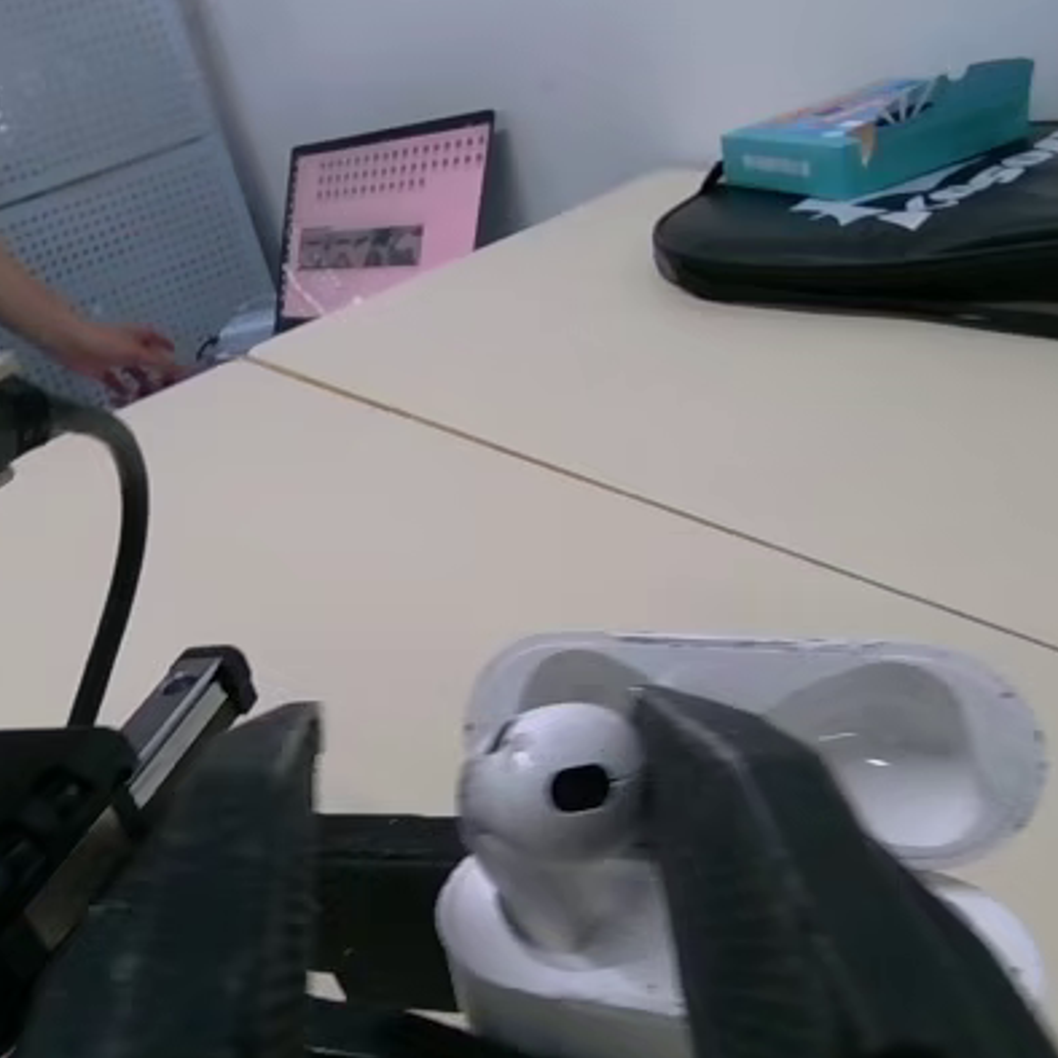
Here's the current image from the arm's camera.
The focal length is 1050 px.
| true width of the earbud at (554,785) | 0.016 metres |
